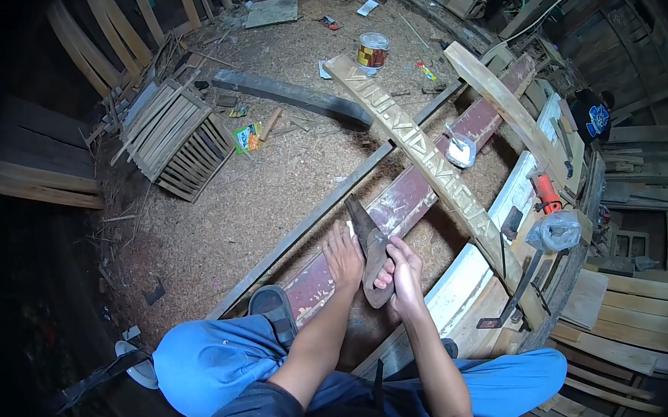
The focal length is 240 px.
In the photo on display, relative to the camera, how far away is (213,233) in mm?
1160

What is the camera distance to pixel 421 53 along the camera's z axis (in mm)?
1434

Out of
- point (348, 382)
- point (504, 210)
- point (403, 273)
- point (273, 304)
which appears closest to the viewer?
point (403, 273)

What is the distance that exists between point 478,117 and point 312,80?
3.408 feet

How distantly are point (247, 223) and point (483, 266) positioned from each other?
107.7cm

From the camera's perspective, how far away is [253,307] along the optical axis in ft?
1.732

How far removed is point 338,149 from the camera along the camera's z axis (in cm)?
124.0

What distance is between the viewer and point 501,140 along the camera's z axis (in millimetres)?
1177

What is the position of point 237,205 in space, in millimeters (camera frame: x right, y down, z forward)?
(-508, -16, 1193)

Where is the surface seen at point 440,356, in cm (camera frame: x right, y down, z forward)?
(16.3, 23.6, 29.9)

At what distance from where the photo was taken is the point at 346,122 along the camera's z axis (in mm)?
1254

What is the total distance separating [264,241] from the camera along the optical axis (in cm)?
115.5

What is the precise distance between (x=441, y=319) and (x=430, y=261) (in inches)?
17.23

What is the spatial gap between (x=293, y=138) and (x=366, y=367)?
1115 millimetres

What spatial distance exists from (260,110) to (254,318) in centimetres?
118.3

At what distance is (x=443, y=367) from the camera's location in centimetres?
29.1

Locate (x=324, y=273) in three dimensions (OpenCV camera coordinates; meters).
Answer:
(-0.026, 0.164, 0.592)

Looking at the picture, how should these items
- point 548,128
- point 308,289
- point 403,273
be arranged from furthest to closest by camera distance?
point 548,128
point 308,289
point 403,273

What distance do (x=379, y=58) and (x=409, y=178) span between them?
3.436 ft

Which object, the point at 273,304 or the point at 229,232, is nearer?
the point at 273,304

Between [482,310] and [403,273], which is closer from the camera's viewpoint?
[403,273]

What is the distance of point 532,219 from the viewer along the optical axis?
2.148ft

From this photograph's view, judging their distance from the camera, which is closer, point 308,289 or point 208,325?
point 208,325
